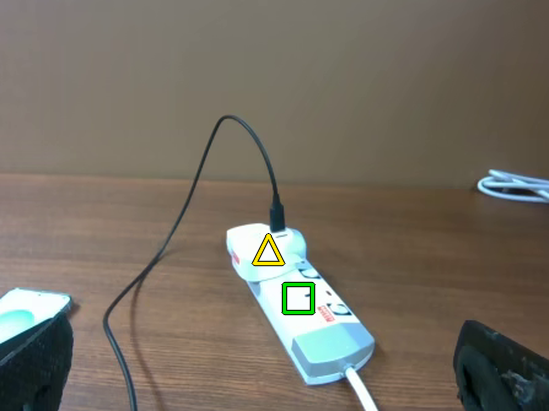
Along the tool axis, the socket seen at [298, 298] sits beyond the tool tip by 0.21 meters.
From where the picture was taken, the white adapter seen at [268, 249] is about 0.37 meters away.
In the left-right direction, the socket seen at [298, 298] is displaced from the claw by 0.03 meters to the right.
